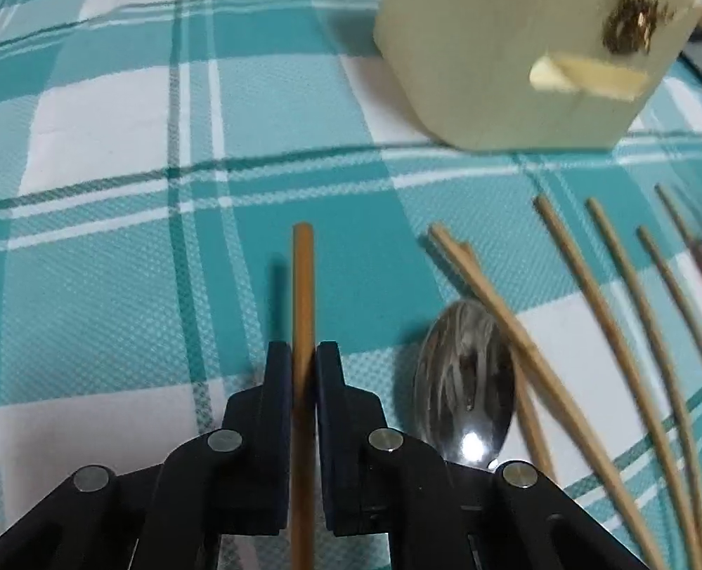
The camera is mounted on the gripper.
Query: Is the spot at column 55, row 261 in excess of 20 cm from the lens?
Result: No.
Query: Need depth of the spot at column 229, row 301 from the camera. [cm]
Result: 15.2 cm.
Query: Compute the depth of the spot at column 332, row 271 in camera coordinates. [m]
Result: 0.166 m.
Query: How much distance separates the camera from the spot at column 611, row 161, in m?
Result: 0.236 m.
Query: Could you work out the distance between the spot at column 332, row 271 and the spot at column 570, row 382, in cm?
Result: 10.9 cm.
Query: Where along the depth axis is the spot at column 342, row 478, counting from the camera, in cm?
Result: 6.4 cm.
